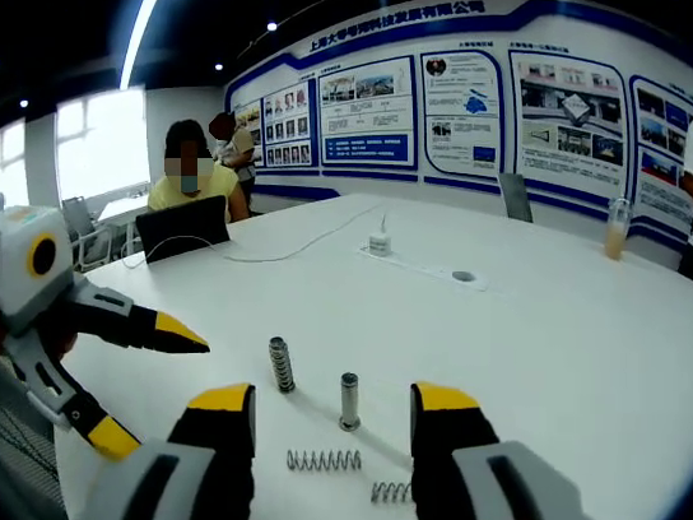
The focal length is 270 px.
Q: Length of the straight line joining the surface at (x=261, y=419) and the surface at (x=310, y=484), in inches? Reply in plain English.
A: In the real scene, the surface at (x=261, y=419) and the surface at (x=310, y=484) are separated by 2.9 in, point to point.
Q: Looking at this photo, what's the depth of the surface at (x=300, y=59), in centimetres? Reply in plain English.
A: Seen from the camera, the surface at (x=300, y=59) lies at a depth of 257.3 cm.
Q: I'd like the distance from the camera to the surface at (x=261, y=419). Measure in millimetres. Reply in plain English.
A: The surface at (x=261, y=419) is at a depth of 188 mm.
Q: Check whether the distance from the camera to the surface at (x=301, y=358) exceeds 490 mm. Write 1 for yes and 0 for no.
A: 0
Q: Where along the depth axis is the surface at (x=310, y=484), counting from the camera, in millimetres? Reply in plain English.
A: The surface at (x=310, y=484) sits 135 mm from the camera.
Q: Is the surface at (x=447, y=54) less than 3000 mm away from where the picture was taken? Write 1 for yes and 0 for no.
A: 1
